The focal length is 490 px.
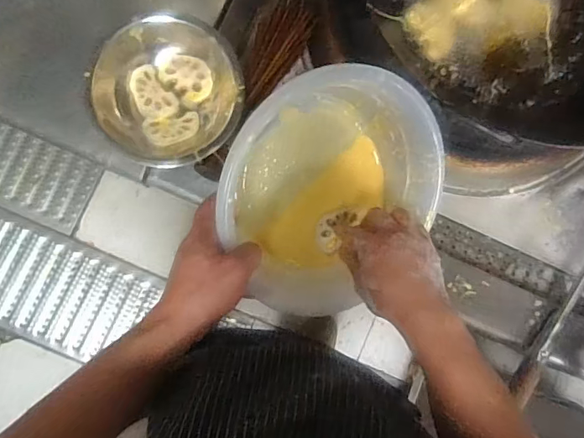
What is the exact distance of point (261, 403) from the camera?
417 millimetres

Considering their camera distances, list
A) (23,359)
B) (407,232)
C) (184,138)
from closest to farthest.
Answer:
(407,232) → (184,138) → (23,359)

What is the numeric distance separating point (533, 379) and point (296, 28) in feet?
1.896

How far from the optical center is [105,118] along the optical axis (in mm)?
593

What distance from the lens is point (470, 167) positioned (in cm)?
68.6

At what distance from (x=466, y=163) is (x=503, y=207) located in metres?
0.114

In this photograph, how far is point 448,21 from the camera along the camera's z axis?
0.621 m

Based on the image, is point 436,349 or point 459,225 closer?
point 436,349

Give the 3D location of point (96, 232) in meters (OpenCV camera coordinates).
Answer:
(-0.536, 0.038, 1.334)

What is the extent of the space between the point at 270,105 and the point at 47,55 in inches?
16.01

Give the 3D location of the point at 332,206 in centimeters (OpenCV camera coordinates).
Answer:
(5.1, -1.5, 60.5)

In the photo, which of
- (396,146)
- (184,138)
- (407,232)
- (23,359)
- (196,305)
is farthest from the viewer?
(23,359)

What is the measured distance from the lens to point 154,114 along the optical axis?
634 mm

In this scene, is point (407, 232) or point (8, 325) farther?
point (8, 325)

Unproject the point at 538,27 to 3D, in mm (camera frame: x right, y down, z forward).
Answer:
(319, -249, 629)

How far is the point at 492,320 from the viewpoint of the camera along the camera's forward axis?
67.7 cm

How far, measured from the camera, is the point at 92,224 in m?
1.335

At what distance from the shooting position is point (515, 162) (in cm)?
67.9

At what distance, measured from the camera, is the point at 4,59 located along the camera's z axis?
0.652 meters

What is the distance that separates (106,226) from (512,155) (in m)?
1.054

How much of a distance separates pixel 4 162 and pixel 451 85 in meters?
1.207

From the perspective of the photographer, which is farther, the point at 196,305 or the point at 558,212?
the point at 558,212

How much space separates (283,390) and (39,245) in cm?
111.8
